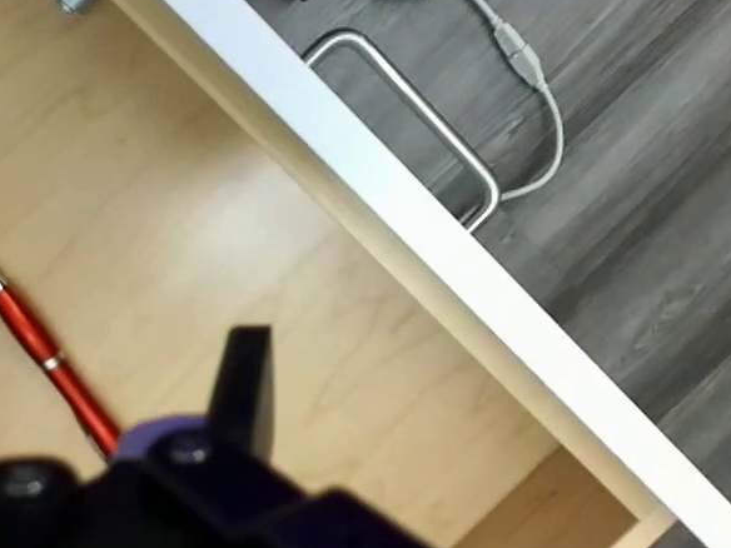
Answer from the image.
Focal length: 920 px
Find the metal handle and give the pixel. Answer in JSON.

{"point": [416, 101]}

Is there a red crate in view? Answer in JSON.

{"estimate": false}

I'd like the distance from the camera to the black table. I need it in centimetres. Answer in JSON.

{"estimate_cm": null}

